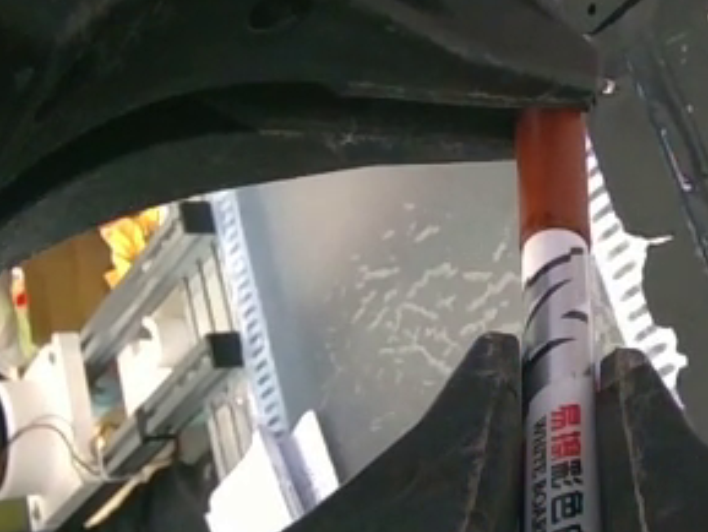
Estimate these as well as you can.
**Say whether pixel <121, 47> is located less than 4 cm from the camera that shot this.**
no

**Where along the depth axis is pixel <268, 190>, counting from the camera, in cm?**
The distance from the camera to pixel <268, 190> is 83.9 cm.

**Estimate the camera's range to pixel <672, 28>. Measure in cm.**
Seen from the camera, pixel <672, 28> lies at a depth of 49.5 cm.

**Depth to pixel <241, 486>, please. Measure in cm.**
The estimated depth of pixel <241, 486> from the camera is 85.2 cm.

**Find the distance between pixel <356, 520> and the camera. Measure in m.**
From the lens, pixel <356, 520> is about 0.087 m away.

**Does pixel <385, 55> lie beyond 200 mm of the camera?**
no

